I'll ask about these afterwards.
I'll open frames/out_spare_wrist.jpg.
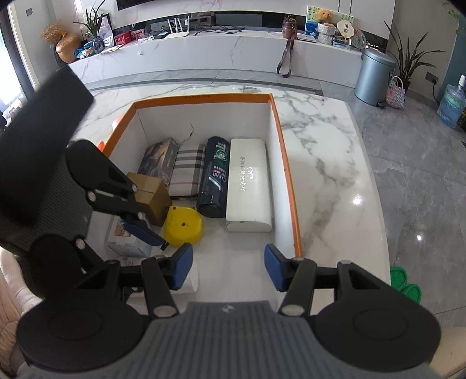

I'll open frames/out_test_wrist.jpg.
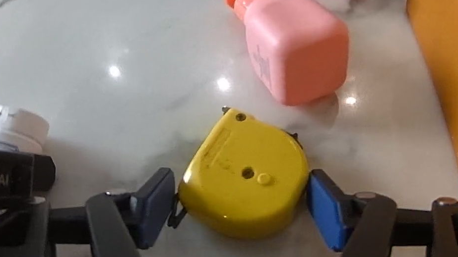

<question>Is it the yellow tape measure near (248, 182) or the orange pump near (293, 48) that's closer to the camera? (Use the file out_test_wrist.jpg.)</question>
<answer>yellow tape measure</answer>
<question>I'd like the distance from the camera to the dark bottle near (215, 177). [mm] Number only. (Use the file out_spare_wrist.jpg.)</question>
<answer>305</answer>
